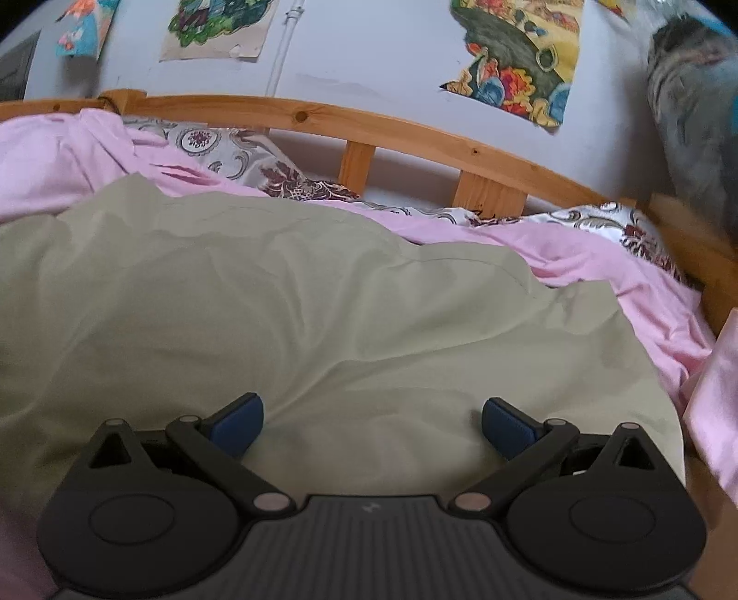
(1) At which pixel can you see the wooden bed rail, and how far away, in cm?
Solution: (x=415, y=134), 45.6 centimetres
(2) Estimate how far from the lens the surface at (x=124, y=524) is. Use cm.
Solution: 3.9 centimetres.
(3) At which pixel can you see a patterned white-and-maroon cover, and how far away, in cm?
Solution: (x=258, y=161), 44.6 centimetres
